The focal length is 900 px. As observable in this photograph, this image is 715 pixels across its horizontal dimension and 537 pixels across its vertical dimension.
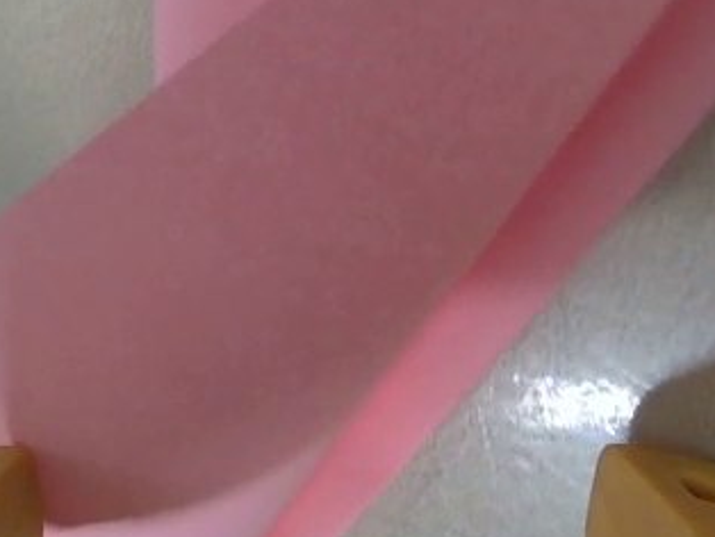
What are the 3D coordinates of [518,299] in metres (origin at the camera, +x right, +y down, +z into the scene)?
(0.016, 0.003, 0.094)

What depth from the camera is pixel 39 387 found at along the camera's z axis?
91 millimetres

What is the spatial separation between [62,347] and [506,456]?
5.2 cm

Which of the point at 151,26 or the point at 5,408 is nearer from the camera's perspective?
the point at 5,408

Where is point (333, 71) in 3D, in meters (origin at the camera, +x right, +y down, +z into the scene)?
(-0.002, -0.016, 0.074)

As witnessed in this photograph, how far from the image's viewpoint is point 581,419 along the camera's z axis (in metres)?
0.099

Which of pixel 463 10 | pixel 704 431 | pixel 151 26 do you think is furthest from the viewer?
pixel 151 26

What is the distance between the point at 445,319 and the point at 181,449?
30mm

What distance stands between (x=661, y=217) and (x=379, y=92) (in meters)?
0.030

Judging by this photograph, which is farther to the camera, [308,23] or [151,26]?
[151,26]

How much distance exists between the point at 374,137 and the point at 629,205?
0.027 m

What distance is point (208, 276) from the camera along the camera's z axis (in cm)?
8.3

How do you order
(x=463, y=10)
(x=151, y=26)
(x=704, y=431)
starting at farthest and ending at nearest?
(x=151, y=26), (x=704, y=431), (x=463, y=10)

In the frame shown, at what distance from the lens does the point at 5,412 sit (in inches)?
3.68

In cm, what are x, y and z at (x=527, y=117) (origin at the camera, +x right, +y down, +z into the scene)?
(1.4, -1.2, 7.2)

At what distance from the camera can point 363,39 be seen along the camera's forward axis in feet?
0.237

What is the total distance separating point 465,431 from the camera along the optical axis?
111 mm

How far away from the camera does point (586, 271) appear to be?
0.091m

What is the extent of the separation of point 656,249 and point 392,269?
2.5 centimetres

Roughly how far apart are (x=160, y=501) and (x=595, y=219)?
0.054 metres

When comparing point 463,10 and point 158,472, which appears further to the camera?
point 158,472

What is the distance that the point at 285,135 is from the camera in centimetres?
7.6

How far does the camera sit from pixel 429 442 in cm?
11.6
